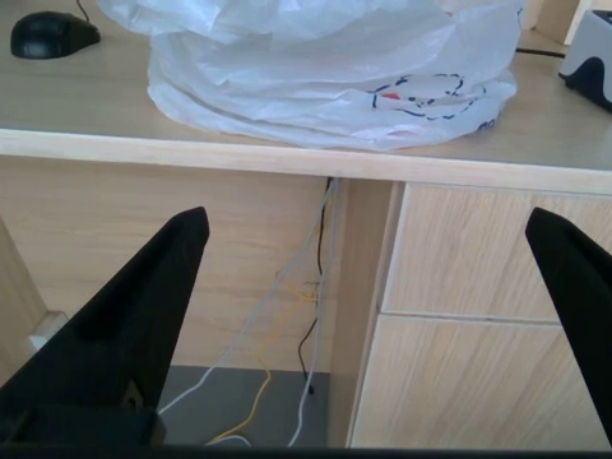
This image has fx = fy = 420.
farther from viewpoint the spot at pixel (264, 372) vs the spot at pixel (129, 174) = spot at pixel (264, 372)
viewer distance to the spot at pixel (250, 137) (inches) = 11.0
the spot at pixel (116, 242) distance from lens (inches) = 37.2
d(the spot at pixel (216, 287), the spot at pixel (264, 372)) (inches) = 12.1
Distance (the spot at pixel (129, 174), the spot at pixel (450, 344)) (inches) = 27.4
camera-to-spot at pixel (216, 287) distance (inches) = 39.1
